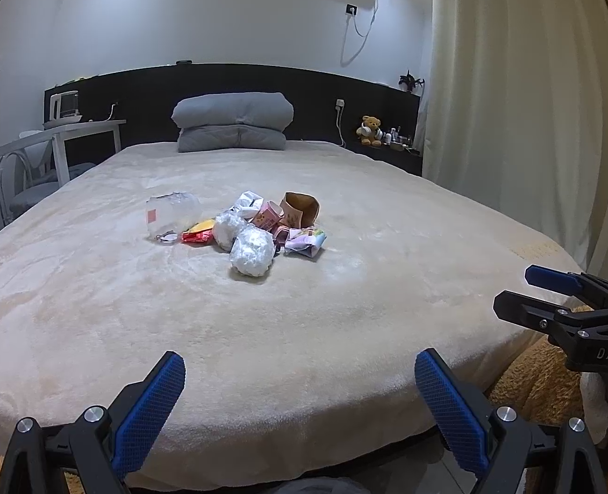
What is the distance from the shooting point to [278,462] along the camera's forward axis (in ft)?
0.755

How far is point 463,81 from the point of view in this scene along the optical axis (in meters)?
1.575

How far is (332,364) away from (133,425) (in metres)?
0.209

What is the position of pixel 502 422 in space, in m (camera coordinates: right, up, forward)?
(0.058, -0.049, 0.057)

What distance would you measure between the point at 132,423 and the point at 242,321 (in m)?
0.207

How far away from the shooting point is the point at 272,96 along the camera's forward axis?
1.572 metres

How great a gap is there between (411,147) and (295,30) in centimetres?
136.0

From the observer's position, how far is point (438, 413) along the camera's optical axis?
83 millimetres

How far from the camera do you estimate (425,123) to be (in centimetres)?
212.4

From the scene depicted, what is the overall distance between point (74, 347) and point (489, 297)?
1.688ft

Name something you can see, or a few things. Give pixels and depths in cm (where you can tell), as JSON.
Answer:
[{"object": "orange shaggy rug", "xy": [543, 384]}, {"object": "clear plastic container", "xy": [171, 216]}, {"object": "chair", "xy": [36, 195]}, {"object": "brown paper bag", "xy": [300, 209], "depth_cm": 42.1}, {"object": "beige bed", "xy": [253, 337], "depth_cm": 25.7}, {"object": "teddy bear", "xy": [368, 130], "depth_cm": 211.7}]

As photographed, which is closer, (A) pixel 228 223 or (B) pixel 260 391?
(B) pixel 260 391

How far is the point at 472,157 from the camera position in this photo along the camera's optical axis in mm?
1608

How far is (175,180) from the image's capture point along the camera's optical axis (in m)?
0.742

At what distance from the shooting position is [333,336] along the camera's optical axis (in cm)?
27.2

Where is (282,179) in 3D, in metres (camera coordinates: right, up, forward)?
(-0.058, 0.189, 0.789)

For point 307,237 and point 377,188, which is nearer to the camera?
point 307,237

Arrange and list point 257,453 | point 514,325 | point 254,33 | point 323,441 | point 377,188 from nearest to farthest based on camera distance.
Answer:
point 257,453
point 323,441
point 514,325
point 377,188
point 254,33
